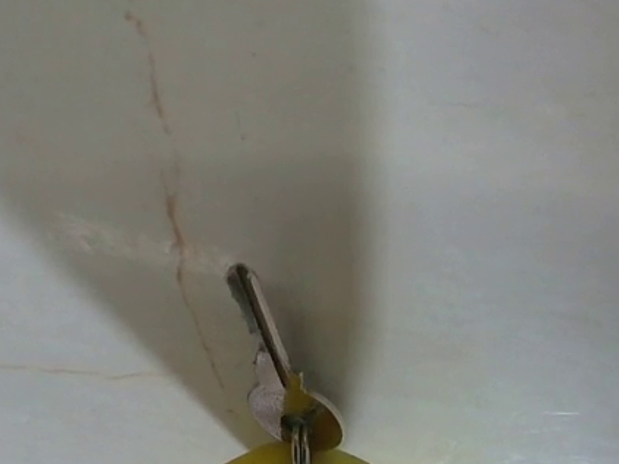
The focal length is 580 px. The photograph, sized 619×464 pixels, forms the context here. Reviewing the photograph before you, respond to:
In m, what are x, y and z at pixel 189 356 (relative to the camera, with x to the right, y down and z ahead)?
(-0.019, 0.020, 0.089)

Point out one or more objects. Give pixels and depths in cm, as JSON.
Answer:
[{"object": "key", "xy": [264, 330], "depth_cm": 8.4}]

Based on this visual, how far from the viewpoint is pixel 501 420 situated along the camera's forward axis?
0.083 metres

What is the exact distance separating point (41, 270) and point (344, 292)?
1.86 inches

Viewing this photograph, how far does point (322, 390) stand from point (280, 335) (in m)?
0.011

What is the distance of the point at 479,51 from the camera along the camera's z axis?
68mm

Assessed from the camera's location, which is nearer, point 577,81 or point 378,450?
point 577,81

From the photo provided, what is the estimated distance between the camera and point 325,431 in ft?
0.282

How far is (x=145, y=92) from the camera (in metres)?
0.077

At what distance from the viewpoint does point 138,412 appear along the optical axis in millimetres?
94

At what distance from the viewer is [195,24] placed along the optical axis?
73 millimetres

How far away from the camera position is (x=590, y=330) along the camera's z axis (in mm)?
76

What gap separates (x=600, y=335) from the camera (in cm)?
7.6

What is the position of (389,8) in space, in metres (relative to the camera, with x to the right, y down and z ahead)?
(0.009, -0.026, 0.069)
